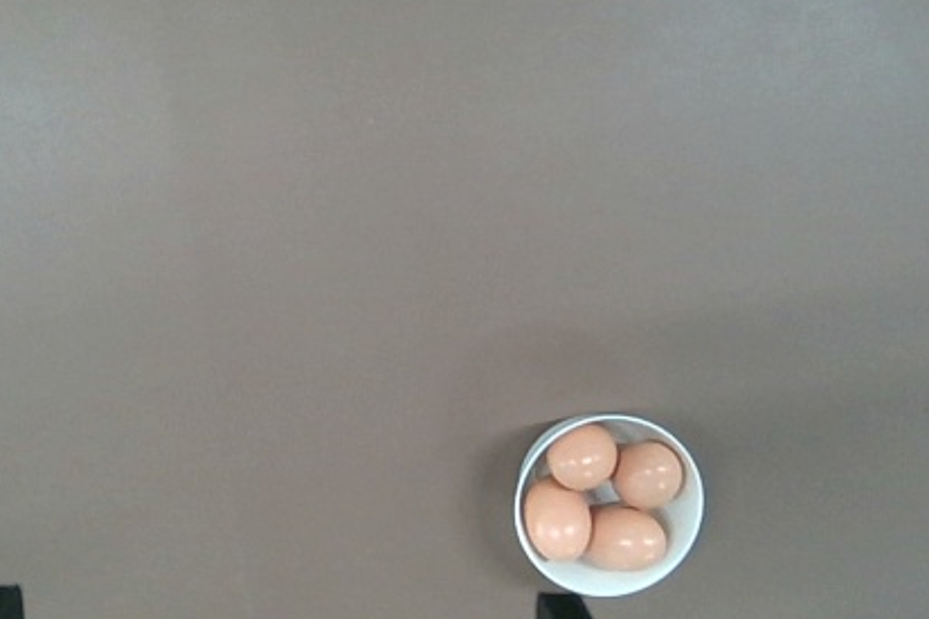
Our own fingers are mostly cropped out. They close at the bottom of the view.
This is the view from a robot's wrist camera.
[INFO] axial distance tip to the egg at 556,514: 36.7 cm
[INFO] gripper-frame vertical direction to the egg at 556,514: down
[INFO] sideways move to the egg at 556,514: right 14.7 cm
